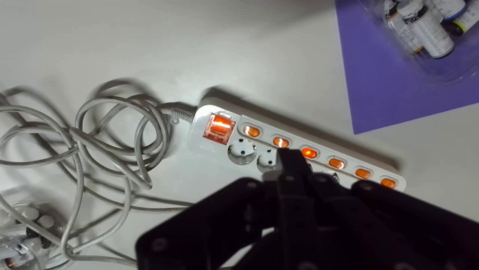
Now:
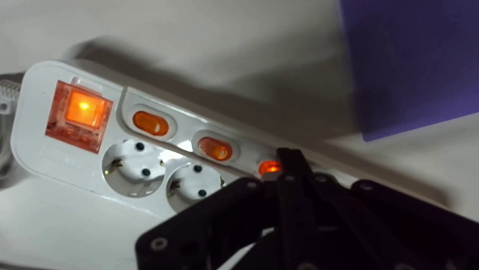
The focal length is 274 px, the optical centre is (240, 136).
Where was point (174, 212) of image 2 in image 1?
[259, 171]
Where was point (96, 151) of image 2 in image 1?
[225, 144]
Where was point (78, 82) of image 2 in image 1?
[220, 114]
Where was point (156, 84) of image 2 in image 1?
[246, 106]
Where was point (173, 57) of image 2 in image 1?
[255, 93]
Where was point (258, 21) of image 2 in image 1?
[301, 75]
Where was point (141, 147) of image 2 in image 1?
[241, 140]
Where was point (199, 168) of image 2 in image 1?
[269, 150]
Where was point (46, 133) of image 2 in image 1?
[203, 136]
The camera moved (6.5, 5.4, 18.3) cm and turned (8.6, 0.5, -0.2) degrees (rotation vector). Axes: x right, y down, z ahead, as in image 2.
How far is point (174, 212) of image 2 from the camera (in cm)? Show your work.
Match in image 1: (259, 171)
Lens distortion: small
With the camera's turn undone = (259, 171) rotated by (-8.6, -0.5, 0.2) degrees = (257, 214)
Shift in x = 257 - 174 = 83 px
Pixels from centre = 257 - 240 = 17 px
Depth = (focal length × move right - pixels from centre × move ahead) / shift = (274 × 6.5 - 17 × 18.3) / 83 = (1781 - 311.1) / 83 = 1469.9 / 83 = 17.7 cm
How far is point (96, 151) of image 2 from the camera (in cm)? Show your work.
Match in image 1: (225, 144)
Lens distortion: small
With the camera's turn undone = (225, 144) rotated by (-8.6, -0.5, 0.2) degrees = (222, 186)
Shift in x = 222 - 96 = 126 px
Pixels from centre = 222 - 240 = -18 px
Depth = (focal length × move right - pixels from centre × move ahead) / shift = (274 × 6.5 - (-18) × 18.3) / 126 = (1781 - (-329.4)) / 126 = 2110.4 / 126 = 16.7 cm
